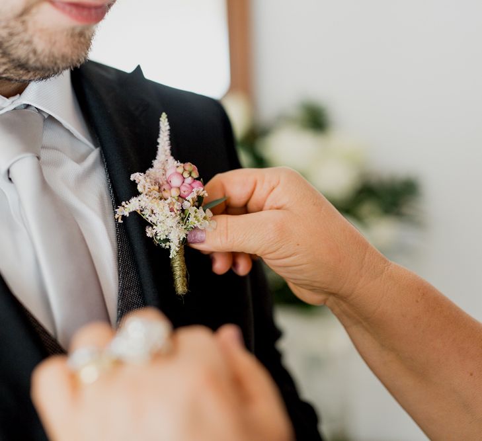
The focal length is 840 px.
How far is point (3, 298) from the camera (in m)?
0.527
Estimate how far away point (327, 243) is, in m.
0.599
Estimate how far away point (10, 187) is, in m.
0.569
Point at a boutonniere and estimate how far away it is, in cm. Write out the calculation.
Location: (170, 204)
Edge pixels: (162, 114), (182, 294)
Span in pixels = sqrt((182 - 162)^2 + (294 - 114)^2) = 181 px
Real span ≈ 12.2 cm
Distance = focal length * real span / span in pixels = 840 * 12.2 / 181 = 56.6 cm
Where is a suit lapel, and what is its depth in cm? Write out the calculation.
Location: (123, 162)
Edge pixels: (96, 65), (169, 315)
Span in pixels = sqrt((169 - 96)^2 + (315 - 65)^2) = 260 px
Real span ≈ 20.0 cm
Distance = focal length * real span / span in pixels = 840 * 20.0 / 260 = 64.6 cm
